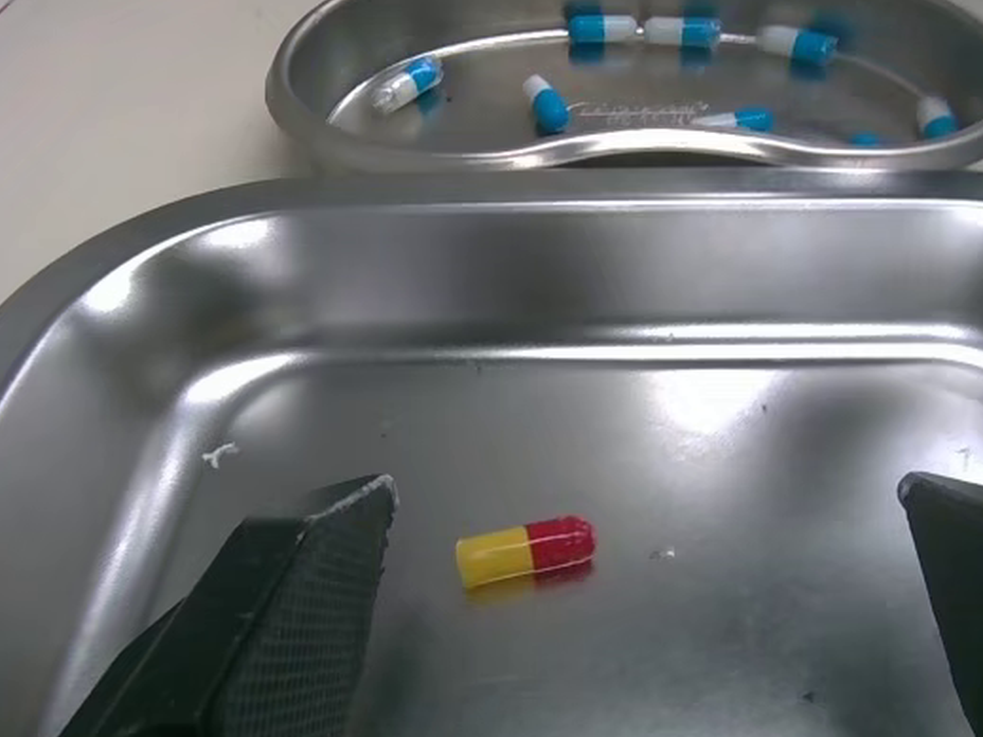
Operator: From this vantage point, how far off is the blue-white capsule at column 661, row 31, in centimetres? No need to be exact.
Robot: Roughly 22 cm.
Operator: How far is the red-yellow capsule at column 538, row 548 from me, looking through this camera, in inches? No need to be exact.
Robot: Roughly 5 in.
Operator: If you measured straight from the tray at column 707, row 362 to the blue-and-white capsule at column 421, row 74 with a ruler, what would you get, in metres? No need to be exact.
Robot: Roughly 0.12 m.
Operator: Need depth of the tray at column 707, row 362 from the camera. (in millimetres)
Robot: Roughly 143 mm.
